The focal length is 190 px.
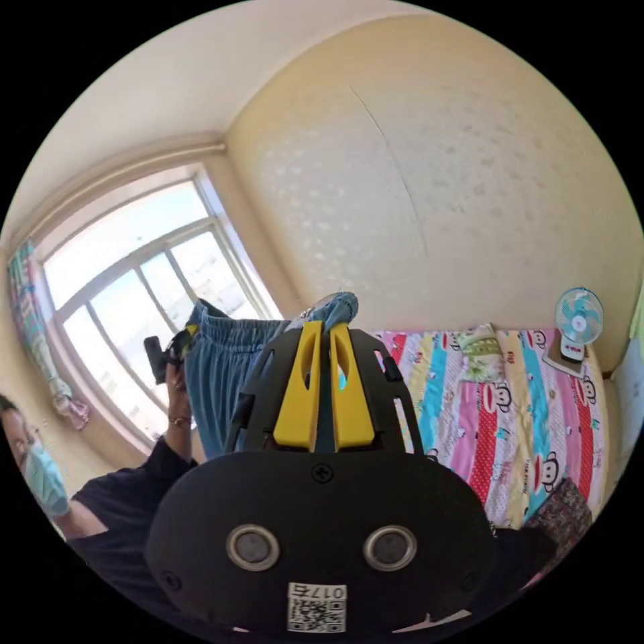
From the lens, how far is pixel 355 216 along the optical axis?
1.218 metres

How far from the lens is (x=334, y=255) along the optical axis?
5.010 ft

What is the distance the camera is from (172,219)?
1.351 meters

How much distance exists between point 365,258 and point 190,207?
6.316ft

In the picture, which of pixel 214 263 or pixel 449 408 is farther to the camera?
pixel 214 263

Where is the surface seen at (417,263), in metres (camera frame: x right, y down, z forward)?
(0.685, -0.467, 1.190)

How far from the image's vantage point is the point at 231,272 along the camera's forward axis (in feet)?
6.232

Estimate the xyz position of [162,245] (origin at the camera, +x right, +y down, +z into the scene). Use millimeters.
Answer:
(-1541, -813, 1305)

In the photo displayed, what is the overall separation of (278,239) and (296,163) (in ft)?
2.481

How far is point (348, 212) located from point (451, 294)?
0.970m

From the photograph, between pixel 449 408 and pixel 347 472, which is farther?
pixel 449 408

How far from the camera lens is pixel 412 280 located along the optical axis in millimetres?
1288

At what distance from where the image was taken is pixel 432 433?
33.12 inches

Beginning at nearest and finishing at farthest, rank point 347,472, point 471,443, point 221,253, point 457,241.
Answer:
point 347,472 < point 471,443 < point 457,241 < point 221,253

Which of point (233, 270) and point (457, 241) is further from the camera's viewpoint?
point (233, 270)

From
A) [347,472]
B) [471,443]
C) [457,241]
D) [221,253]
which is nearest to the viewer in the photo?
[347,472]

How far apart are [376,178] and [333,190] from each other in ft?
1.110

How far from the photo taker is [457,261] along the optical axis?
101.1 centimetres

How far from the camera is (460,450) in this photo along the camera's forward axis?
2.253 ft

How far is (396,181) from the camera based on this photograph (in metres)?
0.906

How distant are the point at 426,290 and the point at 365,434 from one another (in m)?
1.467

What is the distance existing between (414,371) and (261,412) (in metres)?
1.367

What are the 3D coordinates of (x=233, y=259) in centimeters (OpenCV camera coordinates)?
(-95.0, -75.4, 180.5)
